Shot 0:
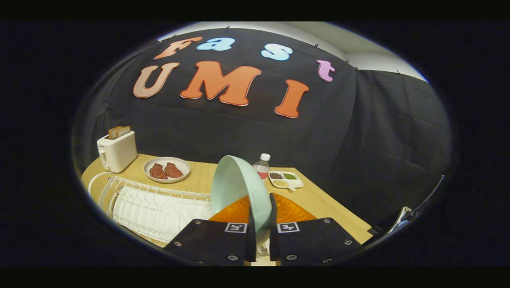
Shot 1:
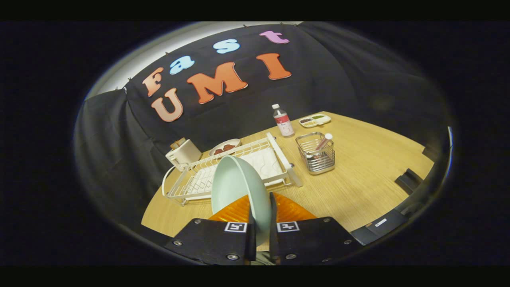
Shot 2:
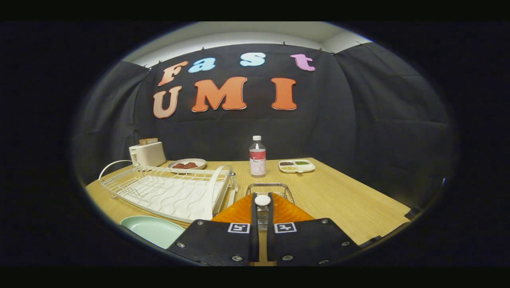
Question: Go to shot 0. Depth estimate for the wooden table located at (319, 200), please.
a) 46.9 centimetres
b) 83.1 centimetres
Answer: a) 46.9 centimetres

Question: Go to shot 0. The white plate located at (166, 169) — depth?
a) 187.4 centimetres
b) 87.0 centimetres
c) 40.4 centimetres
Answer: c) 40.4 centimetres

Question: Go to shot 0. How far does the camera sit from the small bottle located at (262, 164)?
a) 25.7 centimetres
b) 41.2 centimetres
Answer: b) 41.2 centimetres

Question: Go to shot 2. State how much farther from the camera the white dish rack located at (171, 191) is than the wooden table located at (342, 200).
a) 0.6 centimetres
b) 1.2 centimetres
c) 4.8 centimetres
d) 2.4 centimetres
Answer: c) 4.8 centimetres

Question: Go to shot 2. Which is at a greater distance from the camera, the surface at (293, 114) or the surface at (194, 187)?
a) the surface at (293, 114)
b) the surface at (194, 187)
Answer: a) the surface at (293, 114)

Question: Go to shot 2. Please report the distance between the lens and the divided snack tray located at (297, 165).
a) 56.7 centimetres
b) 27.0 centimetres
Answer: a) 56.7 centimetres

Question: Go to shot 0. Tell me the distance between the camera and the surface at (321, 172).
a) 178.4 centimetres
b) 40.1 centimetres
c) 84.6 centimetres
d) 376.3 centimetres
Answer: c) 84.6 centimetres

